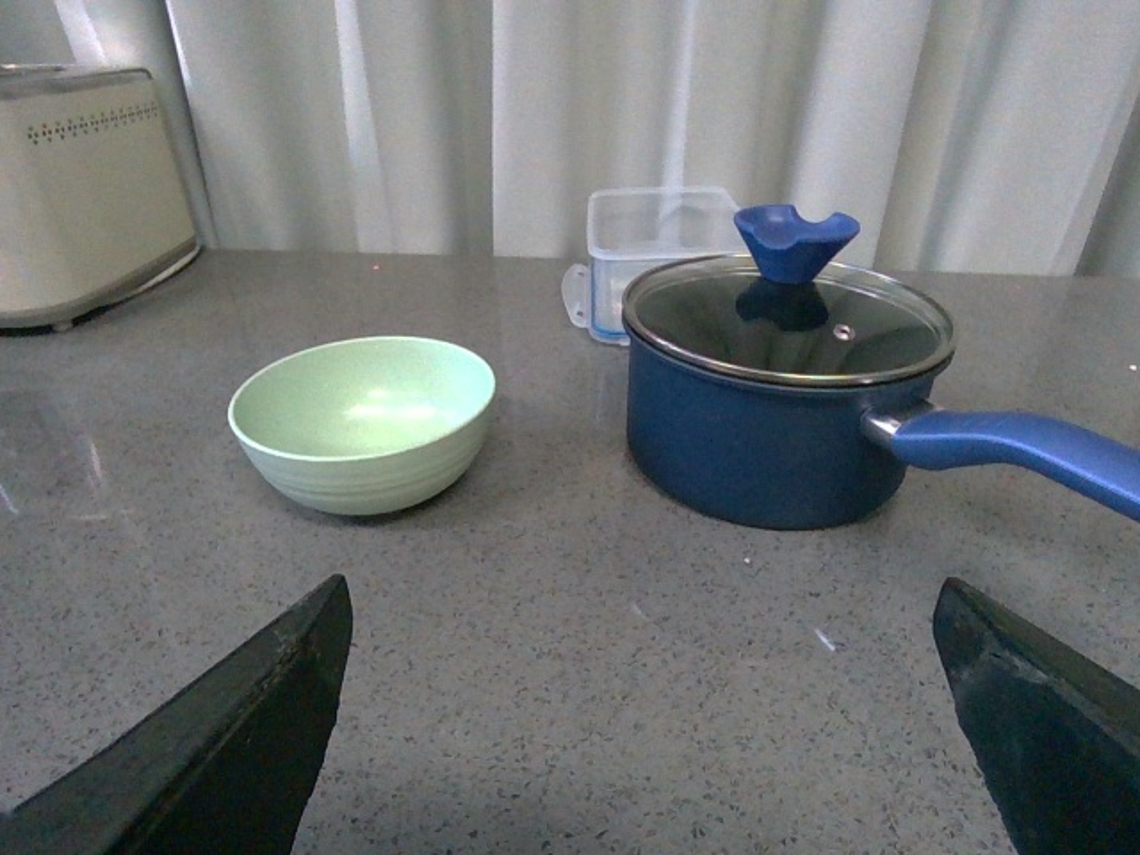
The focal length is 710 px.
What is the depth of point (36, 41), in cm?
68.1
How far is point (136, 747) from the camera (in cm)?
6.6
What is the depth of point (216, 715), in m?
0.070
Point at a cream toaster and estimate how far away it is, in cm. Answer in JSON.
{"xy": [97, 227], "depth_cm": 59.0}
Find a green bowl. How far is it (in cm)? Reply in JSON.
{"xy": [362, 426], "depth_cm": 41.8}
